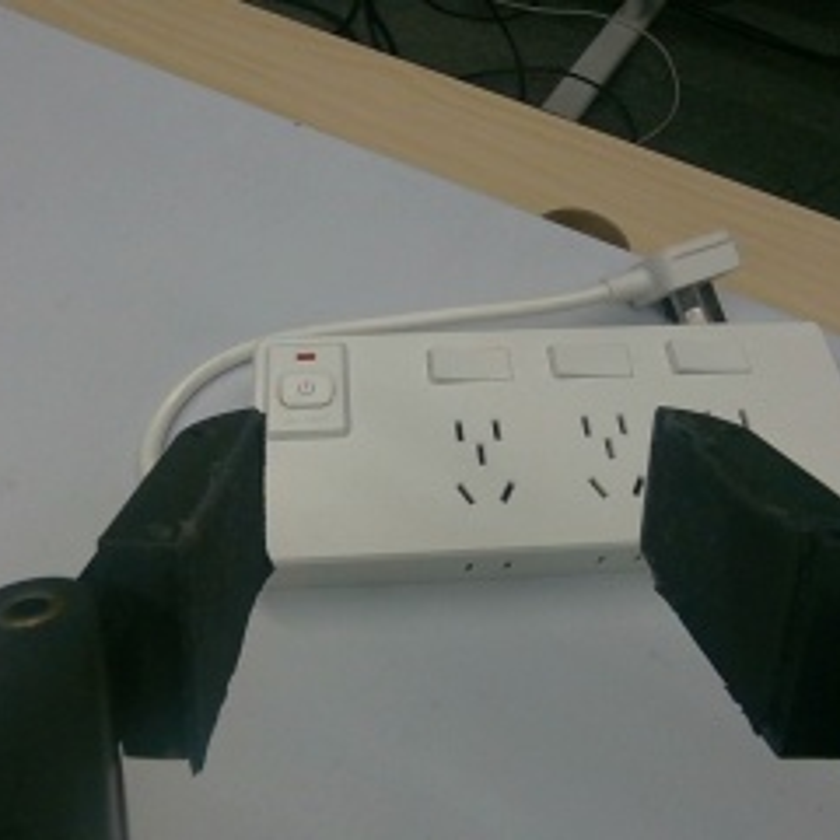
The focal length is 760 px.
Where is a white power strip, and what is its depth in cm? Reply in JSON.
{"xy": [456, 446], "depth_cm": 25.7}
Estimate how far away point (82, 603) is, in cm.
6.7
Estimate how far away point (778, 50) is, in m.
1.38
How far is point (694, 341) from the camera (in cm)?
28.0
